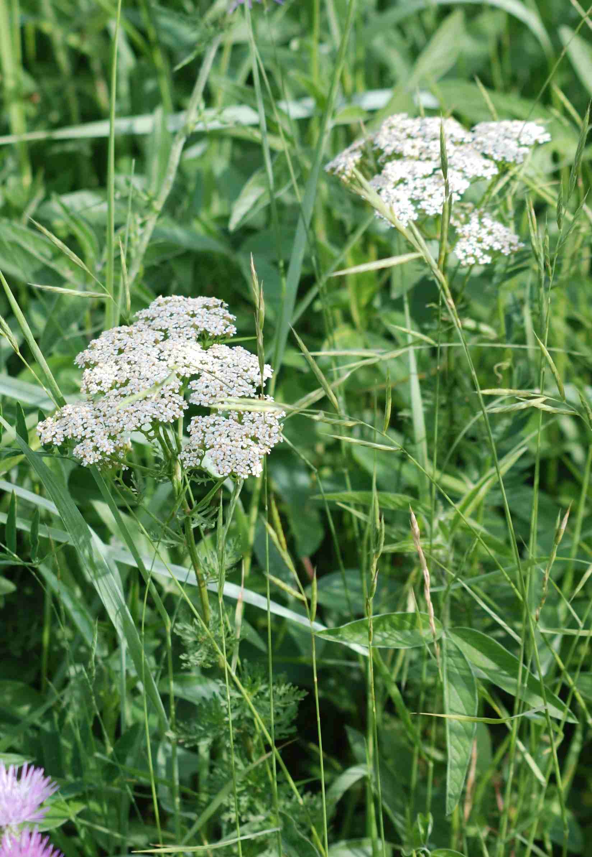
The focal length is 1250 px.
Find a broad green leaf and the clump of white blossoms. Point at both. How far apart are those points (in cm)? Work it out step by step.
Broad green leaf: pixel (457, 728), depth ≈ 41.3 cm
Clump of white blossoms: pixel (167, 388), depth ≈ 39.6 cm
Offset in the image plane ≈ 14.6 cm
Depth offset = 41.3 - 39.6 = 1.7 cm
Straight-line distance = sqrt(offset in the image plane^2 + depth offset^2) = sqrt(14.6^2 + 1.7^2) = 14.7 cm
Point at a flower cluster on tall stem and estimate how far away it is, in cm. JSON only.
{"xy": [426, 182], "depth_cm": 47.8}
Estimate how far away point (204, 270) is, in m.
0.66
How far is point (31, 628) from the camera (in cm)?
54.9
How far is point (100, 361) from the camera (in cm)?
40.7
